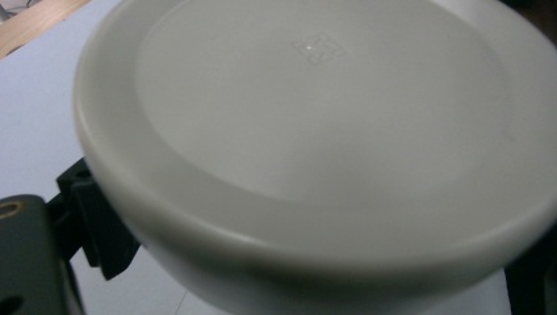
<question>Could you estimate how much farther the point at (103, 13) is from the camera than the point at (40, 167)? (in cm) Format: JSON</question>
<answer>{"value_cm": 14.0}</answer>
<question>If you measured straight from the point at (40, 167) to the point at (489, 290) with a ruler, what would you get? (in cm) Format: JSON</question>
<answer>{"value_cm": 34.9}</answer>
<question>Pick the farther one: the point at (3, 147) or the point at (489, 290). Format: JSON</question>
<answer>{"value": "point at (3, 147)"}</answer>
